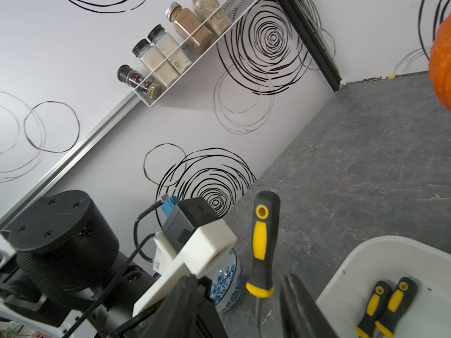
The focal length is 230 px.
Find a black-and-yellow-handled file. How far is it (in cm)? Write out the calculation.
Pixel: (266, 202)
Edge pixels: (259, 298), (267, 191)
Apparent size = √((267 - 259)² + (298 - 191)²) = 107 px
Real size ≈ 6.3 cm
Depth = focal length × real size / apparent size = 230 × 6.3 / 107 = 13.5 cm
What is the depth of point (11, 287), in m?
0.208
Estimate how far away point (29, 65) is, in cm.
53.4
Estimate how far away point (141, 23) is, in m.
0.590
